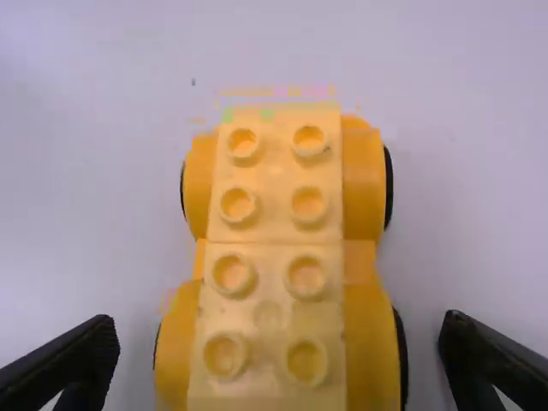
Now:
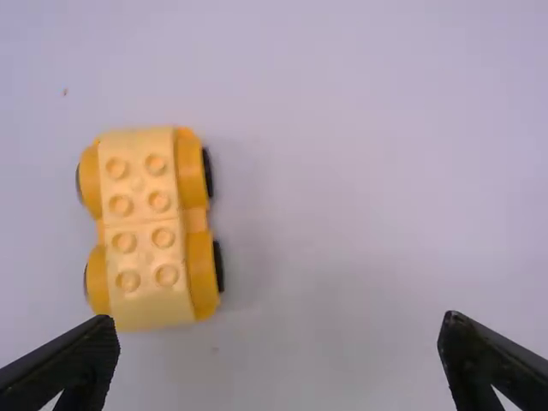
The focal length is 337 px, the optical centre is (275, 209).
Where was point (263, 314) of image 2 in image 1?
out of view
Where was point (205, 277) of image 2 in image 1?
[380, 381]
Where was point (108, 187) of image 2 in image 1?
[225, 174]
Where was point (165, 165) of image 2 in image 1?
[328, 148]
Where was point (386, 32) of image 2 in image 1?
out of view
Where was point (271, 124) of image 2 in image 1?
[481, 130]
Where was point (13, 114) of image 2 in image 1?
[132, 103]
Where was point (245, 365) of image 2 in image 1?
out of view
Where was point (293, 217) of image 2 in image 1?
[527, 289]
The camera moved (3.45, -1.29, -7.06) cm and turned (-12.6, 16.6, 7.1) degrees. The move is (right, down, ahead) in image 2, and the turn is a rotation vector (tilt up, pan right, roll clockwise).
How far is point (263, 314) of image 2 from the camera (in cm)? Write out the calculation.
Same point in image 1: out of view, so can't triangulate
Estimated depth ≈ 18.1 cm
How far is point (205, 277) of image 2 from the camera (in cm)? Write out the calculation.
Same point in image 1: (380, 381)
Lens distortion: small
Without the rotation = (380, 381) rotated by (12.6, -16.6, -7.1) degrees = (289, 283)
Parallax in x = 289 - 205 = 84 px
Pixels from centre = 289 - 275 = 14 px
Depth = (focal length · move right - pixels from centre · move ahead) / parallax = (337 · 3.45 - 14 · (-7.06)) / 84 = (1162.65 - (-98.84)) / 84 = 1261.49 / 84 = 15.0 cm
